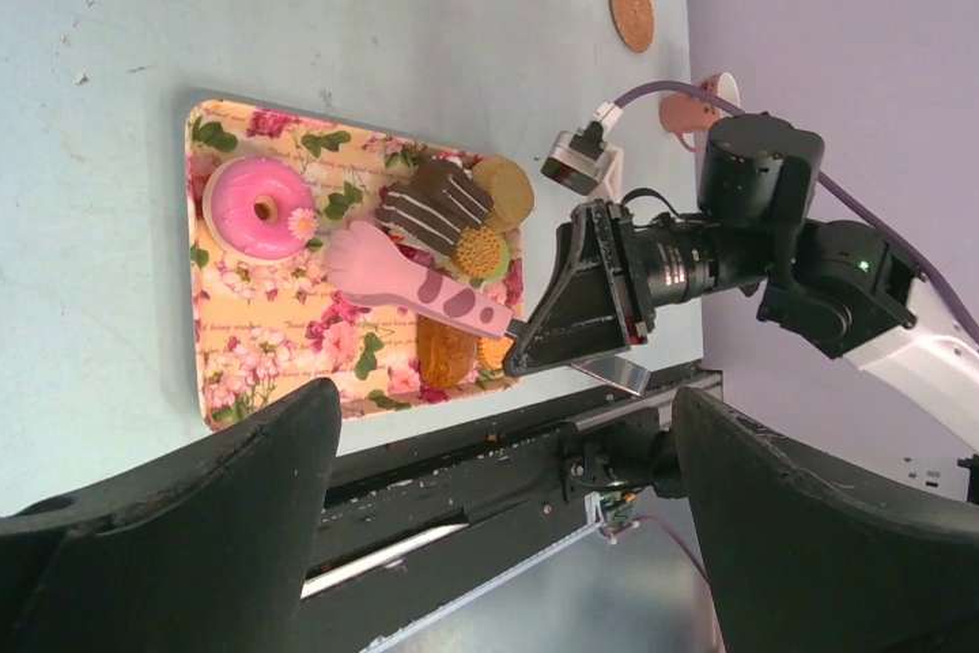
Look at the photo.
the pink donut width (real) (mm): 64
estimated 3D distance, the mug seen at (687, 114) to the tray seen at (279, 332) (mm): 598
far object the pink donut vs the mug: mug
